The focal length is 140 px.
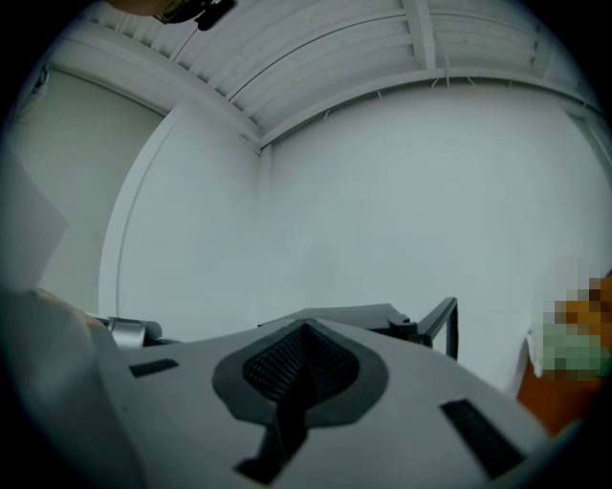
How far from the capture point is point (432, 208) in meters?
0.678

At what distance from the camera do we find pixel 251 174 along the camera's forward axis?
1.309 m

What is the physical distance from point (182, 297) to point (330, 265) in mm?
894

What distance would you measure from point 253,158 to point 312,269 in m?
1.345

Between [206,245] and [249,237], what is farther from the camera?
[249,237]

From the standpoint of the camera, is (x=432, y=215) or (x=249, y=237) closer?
(x=432, y=215)

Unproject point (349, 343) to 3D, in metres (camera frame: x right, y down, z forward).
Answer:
(0.024, 0.056, 0.072)

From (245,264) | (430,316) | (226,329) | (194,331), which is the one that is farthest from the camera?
(245,264)

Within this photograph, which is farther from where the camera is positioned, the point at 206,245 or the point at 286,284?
the point at 286,284

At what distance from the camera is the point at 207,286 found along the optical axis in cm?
77.8

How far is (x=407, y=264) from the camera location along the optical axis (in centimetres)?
70.2

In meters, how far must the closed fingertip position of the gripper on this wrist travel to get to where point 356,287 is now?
0.780

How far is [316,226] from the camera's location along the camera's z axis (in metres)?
1.005

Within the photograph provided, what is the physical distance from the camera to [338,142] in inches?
42.05

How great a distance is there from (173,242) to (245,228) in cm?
55.9

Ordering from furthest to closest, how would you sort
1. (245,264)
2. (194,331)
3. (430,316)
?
(245,264), (194,331), (430,316)

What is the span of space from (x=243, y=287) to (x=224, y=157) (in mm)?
1110

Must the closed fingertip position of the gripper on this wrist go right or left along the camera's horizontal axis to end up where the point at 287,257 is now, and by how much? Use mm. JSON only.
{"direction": "left", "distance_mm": 143}

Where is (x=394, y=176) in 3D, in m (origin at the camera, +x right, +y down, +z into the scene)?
(0.569, -0.455, 0.815)

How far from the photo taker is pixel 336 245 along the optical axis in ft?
2.991

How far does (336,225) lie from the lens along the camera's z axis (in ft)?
3.084

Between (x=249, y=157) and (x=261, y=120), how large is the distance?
0.507 meters

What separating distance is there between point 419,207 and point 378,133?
70.6 cm

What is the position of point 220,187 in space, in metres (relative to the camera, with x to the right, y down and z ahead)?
(-0.678, -0.449, 0.983)

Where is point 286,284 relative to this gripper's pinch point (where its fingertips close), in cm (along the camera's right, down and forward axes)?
(-14.5, 22.6, 90.5)

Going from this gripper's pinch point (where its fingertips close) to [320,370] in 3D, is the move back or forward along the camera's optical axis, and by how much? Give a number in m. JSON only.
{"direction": "back", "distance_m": 0.022}

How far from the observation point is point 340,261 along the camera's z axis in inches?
34.58
